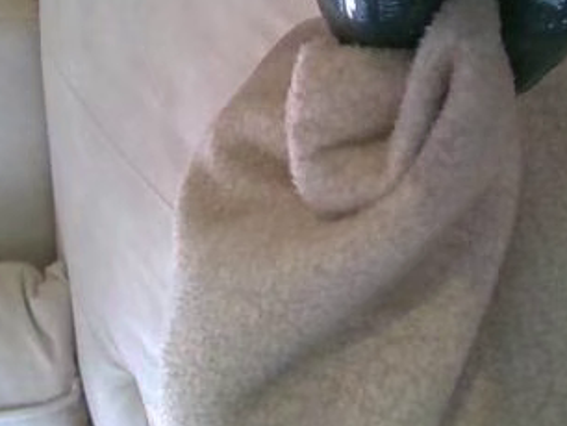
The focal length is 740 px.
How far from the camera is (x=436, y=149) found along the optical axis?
73 millimetres

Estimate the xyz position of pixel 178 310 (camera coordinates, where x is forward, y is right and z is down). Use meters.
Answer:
(0.099, -0.013, 0.012)

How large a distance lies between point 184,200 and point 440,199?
0.042 metres

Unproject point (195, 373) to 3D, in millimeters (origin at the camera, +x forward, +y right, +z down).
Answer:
(94, -10, 19)

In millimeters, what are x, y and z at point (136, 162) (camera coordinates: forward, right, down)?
(560, -106, -38)

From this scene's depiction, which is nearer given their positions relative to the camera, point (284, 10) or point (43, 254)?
point (284, 10)

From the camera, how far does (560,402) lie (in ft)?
0.317

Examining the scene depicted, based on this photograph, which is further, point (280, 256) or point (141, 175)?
point (141, 175)

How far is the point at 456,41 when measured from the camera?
7.0cm

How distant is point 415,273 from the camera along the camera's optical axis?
0.085 metres

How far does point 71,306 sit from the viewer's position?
0.900 metres

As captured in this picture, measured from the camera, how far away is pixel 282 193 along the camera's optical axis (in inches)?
3.61

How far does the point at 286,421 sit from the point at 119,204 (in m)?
0.550

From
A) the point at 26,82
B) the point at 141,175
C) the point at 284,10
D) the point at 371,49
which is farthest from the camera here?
the point at 26,82

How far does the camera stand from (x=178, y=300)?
100mm

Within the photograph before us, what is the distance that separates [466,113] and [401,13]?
1.2 centimetres

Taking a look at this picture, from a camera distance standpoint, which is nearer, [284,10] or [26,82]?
[284,10]

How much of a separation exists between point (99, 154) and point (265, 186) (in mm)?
581

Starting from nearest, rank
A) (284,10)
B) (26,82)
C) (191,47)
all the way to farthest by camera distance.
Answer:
1. (284,10)
2. (191,47)
3. (26,82)

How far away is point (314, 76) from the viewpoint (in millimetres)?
80

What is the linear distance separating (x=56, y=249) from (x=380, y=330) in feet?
3.126

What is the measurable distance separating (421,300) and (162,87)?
41.4 cm

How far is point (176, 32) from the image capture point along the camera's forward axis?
0.439 metres
